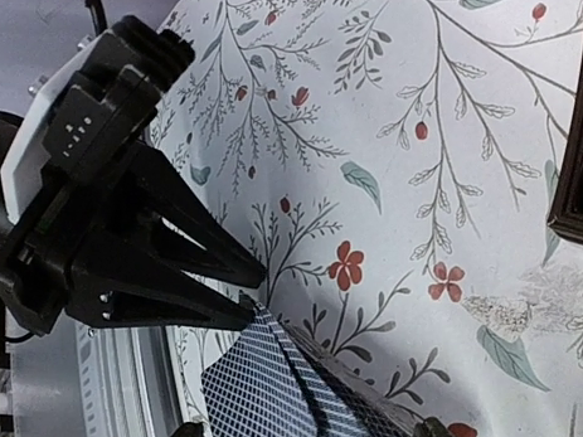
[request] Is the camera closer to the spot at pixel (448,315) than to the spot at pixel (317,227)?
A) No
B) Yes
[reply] B) Yes
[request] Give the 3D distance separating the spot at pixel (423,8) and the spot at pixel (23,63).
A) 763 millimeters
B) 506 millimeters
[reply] B) 506 millimeters
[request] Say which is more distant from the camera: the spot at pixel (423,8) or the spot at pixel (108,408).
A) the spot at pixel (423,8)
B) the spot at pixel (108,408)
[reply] B) the spot at pixel (108,408)
